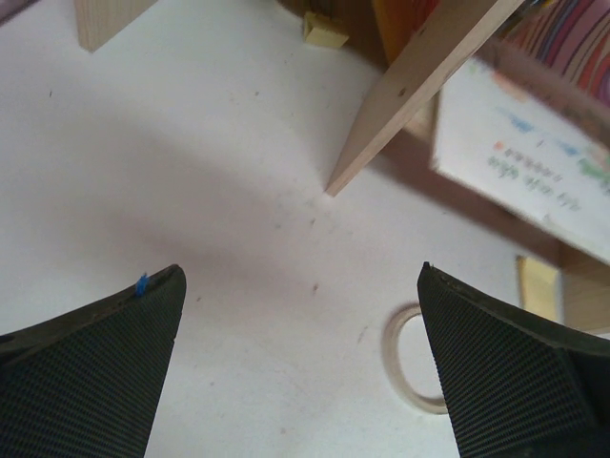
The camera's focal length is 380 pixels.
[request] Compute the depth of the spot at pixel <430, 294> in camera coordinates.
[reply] around 13.5 cm
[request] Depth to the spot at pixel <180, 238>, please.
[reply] around 29.1 cm
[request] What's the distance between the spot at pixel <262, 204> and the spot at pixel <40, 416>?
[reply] around 27.0 cm
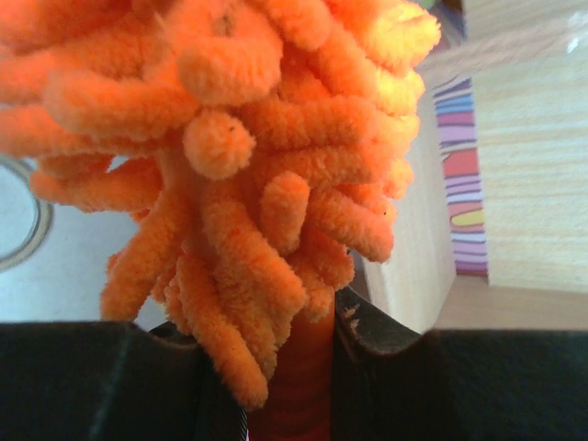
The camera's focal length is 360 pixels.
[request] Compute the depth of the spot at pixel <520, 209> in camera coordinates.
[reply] around 27.3 cm
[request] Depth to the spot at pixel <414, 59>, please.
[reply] around 8.1 cm
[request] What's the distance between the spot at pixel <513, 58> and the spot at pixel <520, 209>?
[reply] around 17.5 cm
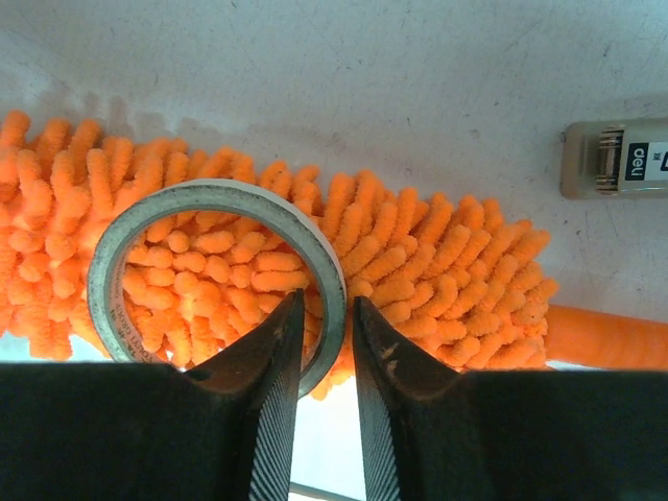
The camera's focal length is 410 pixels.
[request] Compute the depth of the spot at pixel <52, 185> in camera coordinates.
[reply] around 14.6 cm
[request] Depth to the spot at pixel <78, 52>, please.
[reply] around 16.7 cm
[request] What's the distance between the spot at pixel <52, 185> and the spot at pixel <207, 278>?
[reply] around 6.3 cm
